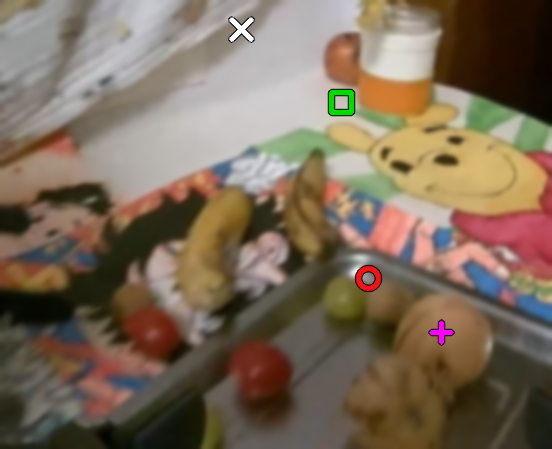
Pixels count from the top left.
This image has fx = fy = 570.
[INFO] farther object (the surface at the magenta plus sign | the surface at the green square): surface at the green square
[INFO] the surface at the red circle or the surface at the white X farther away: surface at the white X
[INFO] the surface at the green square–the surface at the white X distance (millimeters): 137
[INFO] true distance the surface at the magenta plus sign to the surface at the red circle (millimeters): 101
